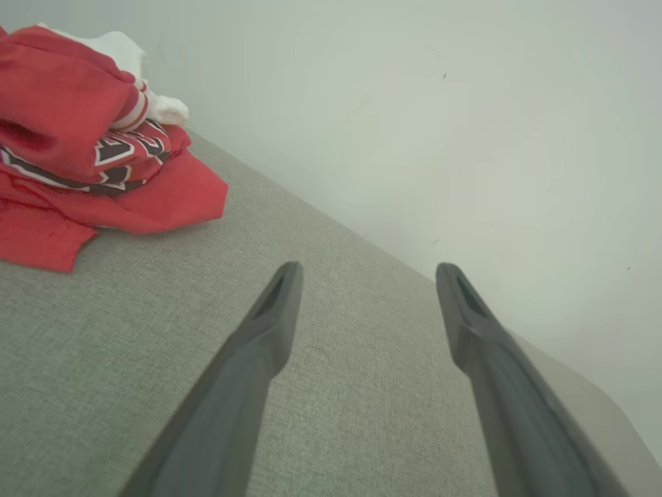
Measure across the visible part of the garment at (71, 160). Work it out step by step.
Actual size ≈ 12.7 cm
Edge pixels: (71, 36), (71, 268)
Apparent size = 268 − 36 = 232 px
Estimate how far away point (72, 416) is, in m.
0.15
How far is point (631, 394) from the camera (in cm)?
88.0
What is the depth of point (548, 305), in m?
0.75
